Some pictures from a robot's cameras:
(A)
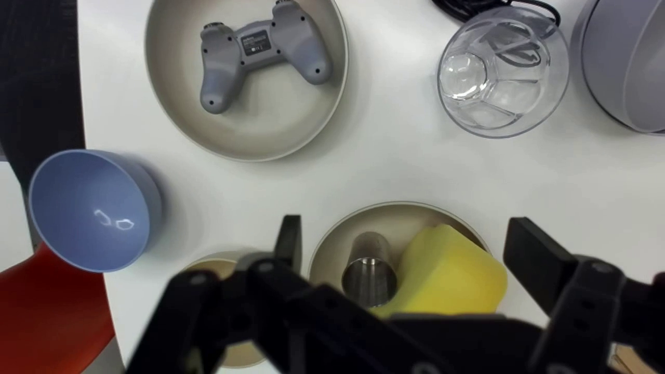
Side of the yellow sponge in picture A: right.
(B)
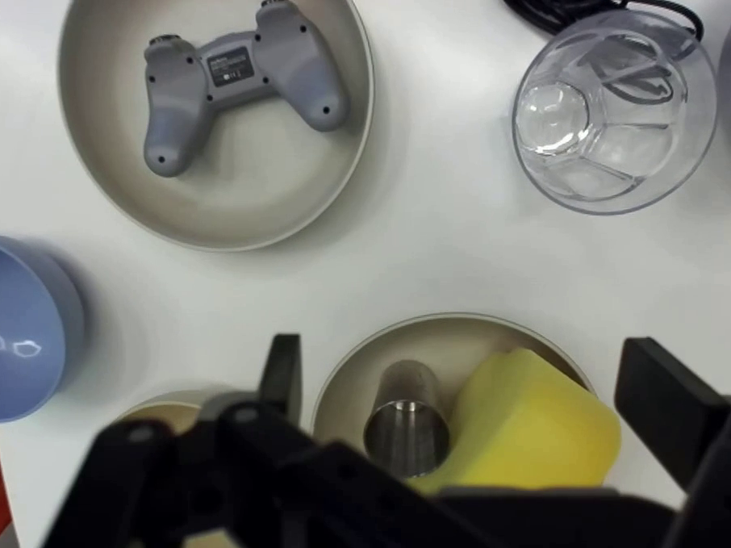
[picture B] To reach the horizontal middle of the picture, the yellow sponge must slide left.
